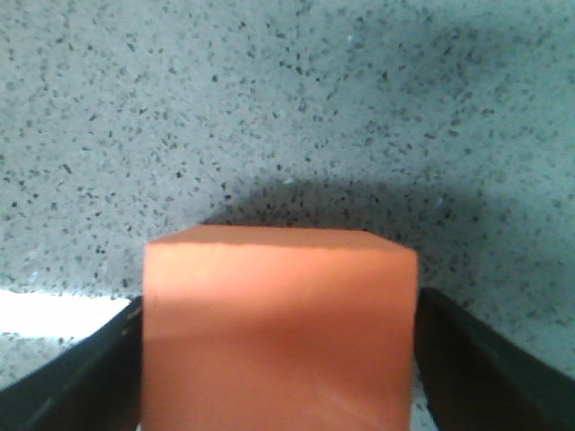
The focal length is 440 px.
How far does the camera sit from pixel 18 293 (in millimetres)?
156

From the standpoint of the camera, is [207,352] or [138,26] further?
[138,26]

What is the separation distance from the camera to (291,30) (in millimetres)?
161

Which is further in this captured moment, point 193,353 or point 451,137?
point 451,137

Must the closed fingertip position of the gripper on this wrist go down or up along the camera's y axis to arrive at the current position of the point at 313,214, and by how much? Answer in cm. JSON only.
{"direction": "up", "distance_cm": 2.9}

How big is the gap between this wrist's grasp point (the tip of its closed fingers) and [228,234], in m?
0.03

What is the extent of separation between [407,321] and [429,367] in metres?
0.02

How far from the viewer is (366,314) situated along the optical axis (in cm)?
9.8

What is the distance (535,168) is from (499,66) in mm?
39

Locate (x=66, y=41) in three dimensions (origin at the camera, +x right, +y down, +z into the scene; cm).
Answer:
(-7.7, -5.8, 15.8)

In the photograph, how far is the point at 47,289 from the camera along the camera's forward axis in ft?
0.51

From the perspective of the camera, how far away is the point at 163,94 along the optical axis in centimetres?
15.9

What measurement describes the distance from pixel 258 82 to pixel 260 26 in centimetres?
2.0

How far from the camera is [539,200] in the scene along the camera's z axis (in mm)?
163

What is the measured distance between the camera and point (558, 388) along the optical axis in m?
0.07

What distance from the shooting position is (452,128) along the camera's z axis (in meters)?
0.16

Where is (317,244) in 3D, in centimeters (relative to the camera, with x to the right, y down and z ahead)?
(0.8, 1.0, 10.6)

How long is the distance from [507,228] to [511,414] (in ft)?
0.34

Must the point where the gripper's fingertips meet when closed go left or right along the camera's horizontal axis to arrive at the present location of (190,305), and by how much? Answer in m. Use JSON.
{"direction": "left", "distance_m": 0.023}

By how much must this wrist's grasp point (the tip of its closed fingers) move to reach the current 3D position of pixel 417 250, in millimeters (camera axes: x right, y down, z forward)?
(45, -15, 44)

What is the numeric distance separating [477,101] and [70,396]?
155 millimetres

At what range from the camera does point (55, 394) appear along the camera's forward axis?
71 mm

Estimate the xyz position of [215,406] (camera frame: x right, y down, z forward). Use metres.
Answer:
(-0.015, 0.044, 0.096)

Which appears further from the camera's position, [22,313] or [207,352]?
[22,313]
